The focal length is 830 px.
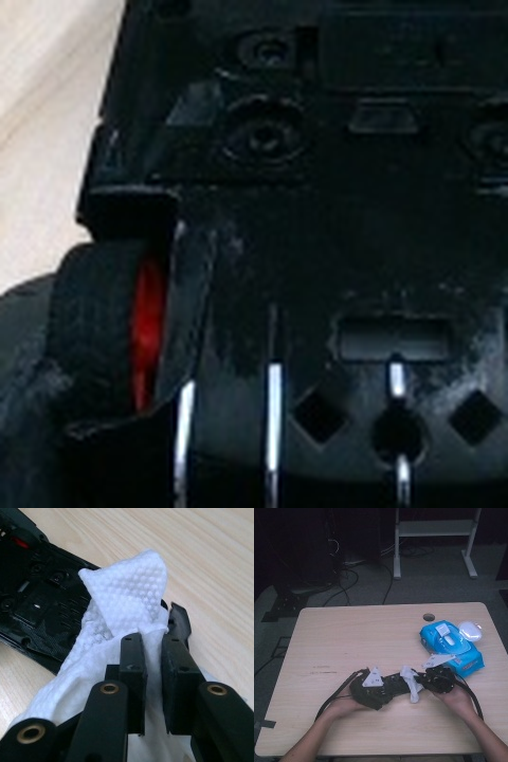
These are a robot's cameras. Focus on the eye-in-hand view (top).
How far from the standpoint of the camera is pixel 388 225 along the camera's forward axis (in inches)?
3.07

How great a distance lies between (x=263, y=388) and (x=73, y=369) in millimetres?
18

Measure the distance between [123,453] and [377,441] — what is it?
22 mm

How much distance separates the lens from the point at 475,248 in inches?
2.98

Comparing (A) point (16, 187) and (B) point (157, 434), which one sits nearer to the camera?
(B) point (157, 434)

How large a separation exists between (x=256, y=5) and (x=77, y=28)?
0.073m

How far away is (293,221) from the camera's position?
79mm

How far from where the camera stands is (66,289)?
0.079 m

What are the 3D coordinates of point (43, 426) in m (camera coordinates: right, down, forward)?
(-0.019, 0.015, 0.075)

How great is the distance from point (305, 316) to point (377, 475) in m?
0.015

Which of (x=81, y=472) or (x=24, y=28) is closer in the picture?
(x=81, y=472)

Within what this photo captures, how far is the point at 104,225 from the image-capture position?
86 millimetres

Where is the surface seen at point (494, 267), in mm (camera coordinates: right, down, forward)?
(22, 1, 74)

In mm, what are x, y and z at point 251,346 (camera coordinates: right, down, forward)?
(0, 8, 72)

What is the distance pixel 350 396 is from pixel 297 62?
0.042 m

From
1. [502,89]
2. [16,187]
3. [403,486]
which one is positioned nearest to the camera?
[403,486]

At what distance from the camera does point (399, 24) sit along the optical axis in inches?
3.76

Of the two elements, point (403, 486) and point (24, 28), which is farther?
point (24, 28)

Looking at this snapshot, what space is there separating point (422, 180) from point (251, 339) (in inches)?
0.96

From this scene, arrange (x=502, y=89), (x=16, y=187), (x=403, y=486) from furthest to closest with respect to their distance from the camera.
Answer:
(x=16, y=187) > (x=502, y=89) > (x=403, y=486)

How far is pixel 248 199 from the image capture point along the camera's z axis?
0.082 metres

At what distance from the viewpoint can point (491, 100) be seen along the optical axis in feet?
0.286

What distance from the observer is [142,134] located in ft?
0.290
